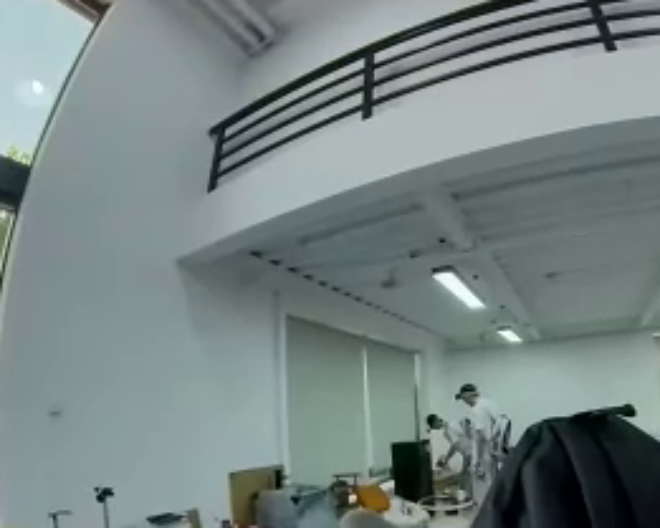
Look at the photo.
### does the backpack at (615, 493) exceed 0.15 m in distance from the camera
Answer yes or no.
yes

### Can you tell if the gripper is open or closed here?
No gripper fingers can be clearly made out in this view, so I can't tell whether it's open or closed.

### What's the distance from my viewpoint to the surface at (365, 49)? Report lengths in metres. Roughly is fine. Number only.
2.7

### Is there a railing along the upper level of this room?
Yes, a dark railing runs along the upper level.

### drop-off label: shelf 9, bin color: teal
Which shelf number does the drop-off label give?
The drop-off label gives shelf 9.

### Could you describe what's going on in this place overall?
This is a tall, white-walled indoor space with an upper level edged by a dark railing and lit ceiling lights beneath it. Two people in light clothing are in the background near a cluttered area of assorted items, and a large black bag-like object fills the lower right corner.

